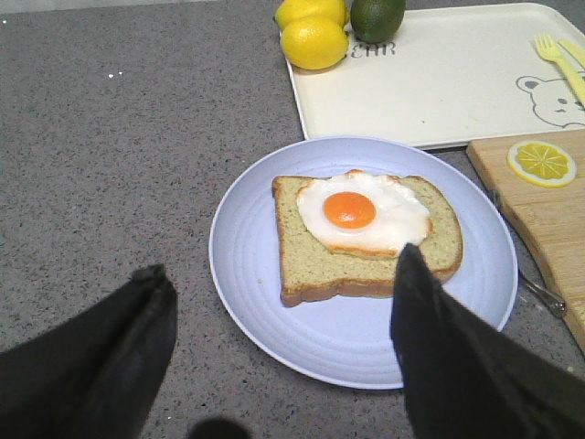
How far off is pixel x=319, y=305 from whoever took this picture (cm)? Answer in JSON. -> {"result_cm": 32.5}
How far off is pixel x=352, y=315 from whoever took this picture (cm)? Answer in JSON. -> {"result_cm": 32.1}
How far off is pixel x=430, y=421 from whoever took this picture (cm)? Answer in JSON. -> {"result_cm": 9.2}
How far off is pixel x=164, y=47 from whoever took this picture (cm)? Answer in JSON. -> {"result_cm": 57.4}
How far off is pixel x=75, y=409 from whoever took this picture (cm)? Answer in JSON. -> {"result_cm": 6.9}
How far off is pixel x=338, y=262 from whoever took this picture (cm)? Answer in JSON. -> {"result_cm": 32.5}
